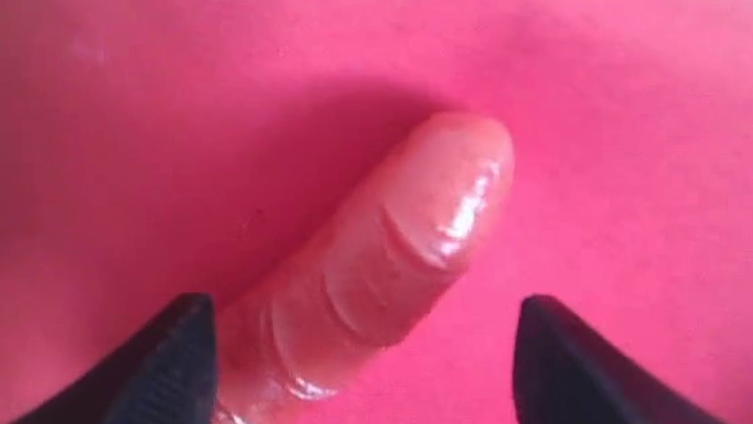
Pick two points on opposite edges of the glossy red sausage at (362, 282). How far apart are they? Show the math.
True size ≈ 2.6 cm
Edge pixels: (315, 233), (410, 333)
Apparent size = √((410 − 315)² + (333 − 233)²) = 138 px
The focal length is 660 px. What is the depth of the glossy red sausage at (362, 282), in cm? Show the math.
Depth = focal length × true size ÷ apparent size = 660 × 2.6 ÷ 138 = 12.4 cm
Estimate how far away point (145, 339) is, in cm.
9.7
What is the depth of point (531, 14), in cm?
12.6
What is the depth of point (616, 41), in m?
0.127
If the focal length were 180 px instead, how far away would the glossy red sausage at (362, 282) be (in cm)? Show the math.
Depth = focal length × true size ÷ apparent size = 180 × 2.6 ÷ 138 = 3.4 cm
